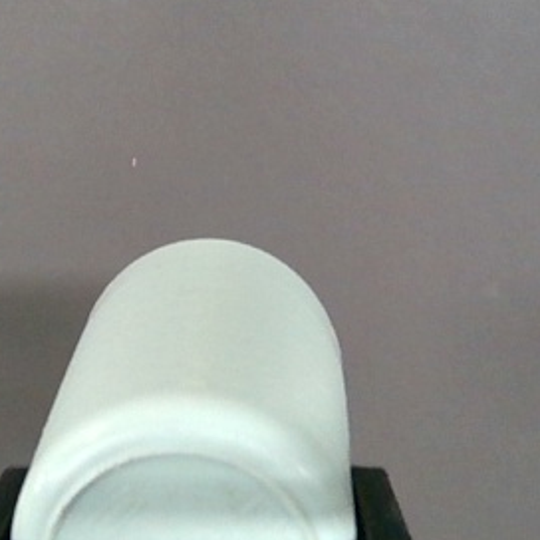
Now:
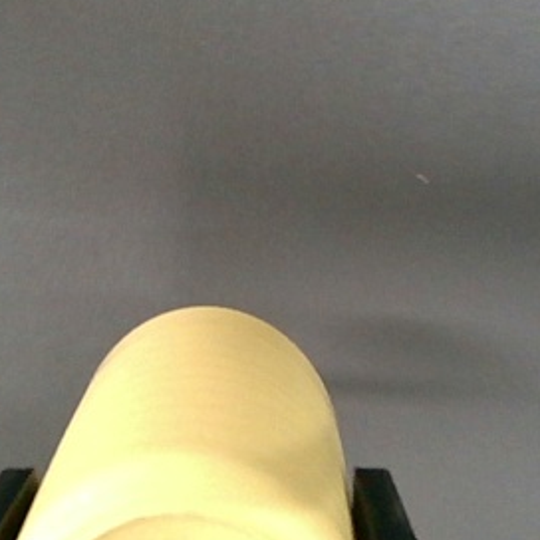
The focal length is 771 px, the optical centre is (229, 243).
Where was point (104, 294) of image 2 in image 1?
out of view
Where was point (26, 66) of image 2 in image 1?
out of view
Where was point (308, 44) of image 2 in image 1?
out of view
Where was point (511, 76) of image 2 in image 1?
out of view
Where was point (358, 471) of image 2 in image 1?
on the gripper
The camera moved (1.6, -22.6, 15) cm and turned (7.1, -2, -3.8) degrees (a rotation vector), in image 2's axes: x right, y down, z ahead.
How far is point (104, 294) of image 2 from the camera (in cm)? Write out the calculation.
In image 1: out of view, so can't triangulate
Estimated depth ≈ 28.7 cm
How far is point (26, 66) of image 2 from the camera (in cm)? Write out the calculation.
In image 1: out of view, so can't triangulate
Estimated depth ≈ 28.1 cm
